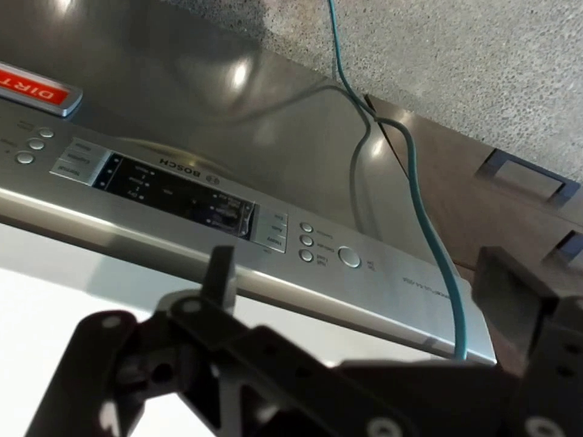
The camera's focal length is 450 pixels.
Say whether the buttons near (349, 257) sits closer to the lens than the surface at (287, 153) does. Answer: Yes
What's nearer the camera in this picture, the surface at (184, 385) or the surface at (382, 99)? Answer: The surface at (184, 385) is closest.
Range to the surface at (412, 41)? Give it in inches. Answer: Roughly 39.8 inches from the viewpoint.
which is nearer, the surface at (226, 392) or the surface at (520, 173) Answer: The surface at (226, 392) is in front.
Tell me how far into the scene the surface at (472, 112) sits, measured from the camera. Give it in inches. Answer: It's 43.5 inches away.
Could you work out the distance between the buttons near (349, 257) and the surface at (472, 112)? Give it in inches. Answer: About 34.4 inches, straight-line.
